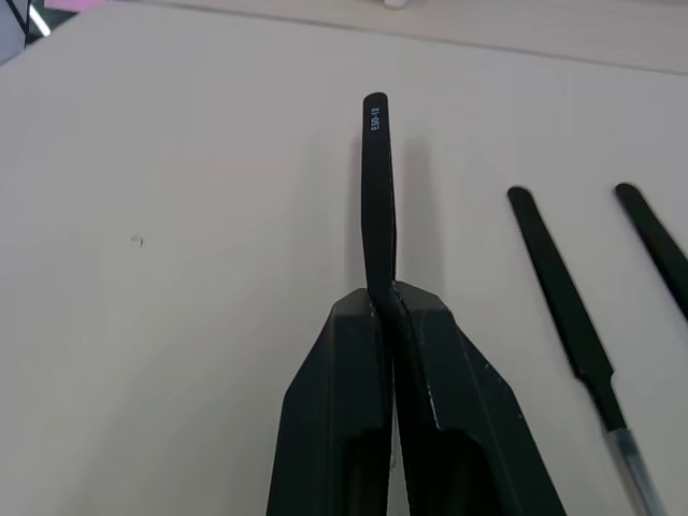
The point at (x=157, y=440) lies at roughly 9.2cm from the camera.
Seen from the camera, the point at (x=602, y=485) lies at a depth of 8.9cm.
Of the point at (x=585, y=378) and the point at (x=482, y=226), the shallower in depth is the point at (x=585, y=378).
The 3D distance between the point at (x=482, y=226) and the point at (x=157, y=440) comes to 10.7cm.
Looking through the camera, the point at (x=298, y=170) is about 15.0cm away.
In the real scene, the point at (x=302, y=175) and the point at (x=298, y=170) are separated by 0.3cm, point to point.
